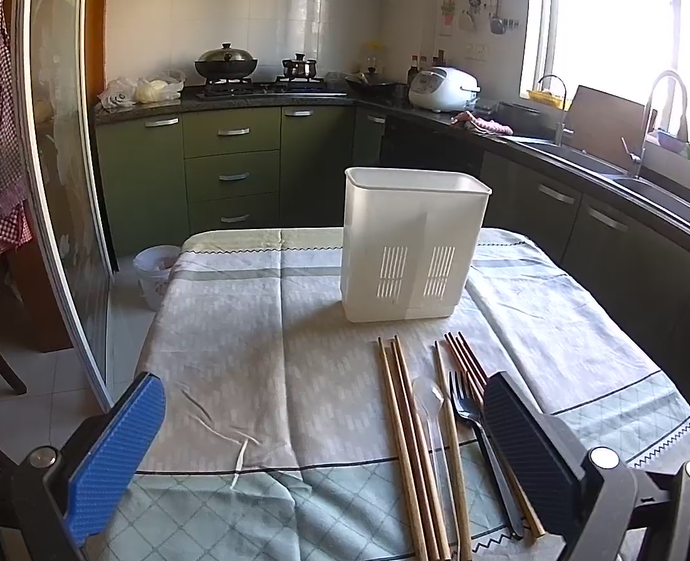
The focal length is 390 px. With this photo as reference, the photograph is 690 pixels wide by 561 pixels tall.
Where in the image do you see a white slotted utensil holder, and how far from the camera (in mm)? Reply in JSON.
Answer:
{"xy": [411, 246], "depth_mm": 379}

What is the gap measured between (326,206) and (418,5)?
136.9 cm

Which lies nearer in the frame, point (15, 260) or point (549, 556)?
point (549, 556)

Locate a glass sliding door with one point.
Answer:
(64, 159)

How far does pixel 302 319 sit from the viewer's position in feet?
1.384

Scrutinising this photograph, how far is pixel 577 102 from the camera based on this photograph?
1277mm

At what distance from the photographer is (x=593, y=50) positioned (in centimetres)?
121.4

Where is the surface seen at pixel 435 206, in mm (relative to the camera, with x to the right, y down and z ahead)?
(87, -70, 357)

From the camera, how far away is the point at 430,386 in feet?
1.153

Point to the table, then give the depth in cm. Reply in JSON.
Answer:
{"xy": [264, 337], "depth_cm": 39.1}

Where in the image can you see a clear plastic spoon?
(432, 410)

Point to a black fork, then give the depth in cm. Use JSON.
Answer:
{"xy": [467, 408], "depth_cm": 32.4}

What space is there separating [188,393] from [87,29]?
2.022 metres

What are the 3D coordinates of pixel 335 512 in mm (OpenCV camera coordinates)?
(-5, 163, 237)

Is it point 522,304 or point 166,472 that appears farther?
point 522,304

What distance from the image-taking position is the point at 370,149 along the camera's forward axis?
70.86 inches

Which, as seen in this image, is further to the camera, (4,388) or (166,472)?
(4,388)

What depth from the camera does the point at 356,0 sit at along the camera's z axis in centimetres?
201.0

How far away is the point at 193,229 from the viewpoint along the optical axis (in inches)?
70.55

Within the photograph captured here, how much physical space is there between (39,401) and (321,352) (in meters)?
1.245

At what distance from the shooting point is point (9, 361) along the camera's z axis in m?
1.082

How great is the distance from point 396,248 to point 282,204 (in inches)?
65.35
